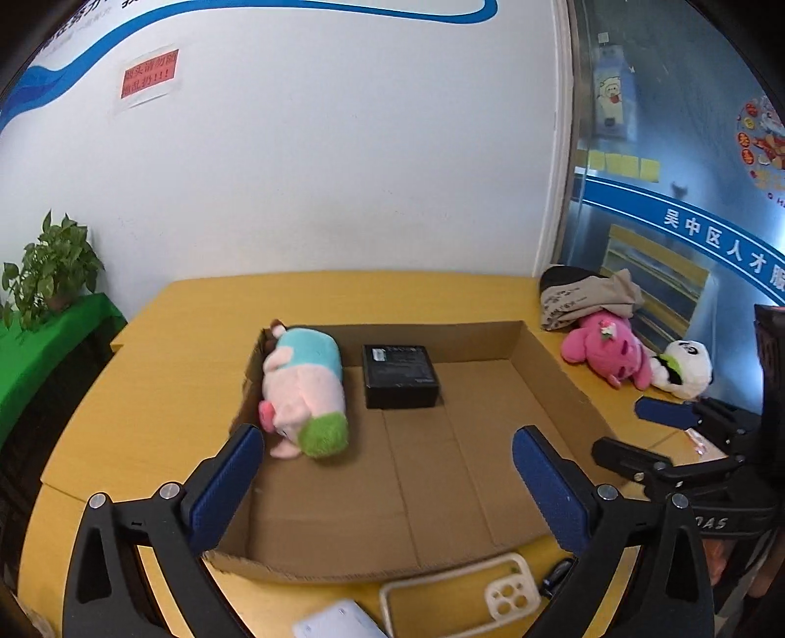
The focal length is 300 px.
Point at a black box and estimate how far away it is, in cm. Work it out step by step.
Pixel: (399, 375)
Endpoints: (364, 377), (435, 375)
Size in the image = √((435 - 364)² + (377 - 375)²) = 71 px
True size ≈ 10.2 cm
Distance = focal length × true size / size in the image = 300 × 10.2 / 71 = 43.1 cm
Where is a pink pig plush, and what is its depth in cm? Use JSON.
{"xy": [603, 342], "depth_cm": 49.2}
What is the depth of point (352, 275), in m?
0.905
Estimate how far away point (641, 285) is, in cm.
69.1
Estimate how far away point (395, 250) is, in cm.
93.2
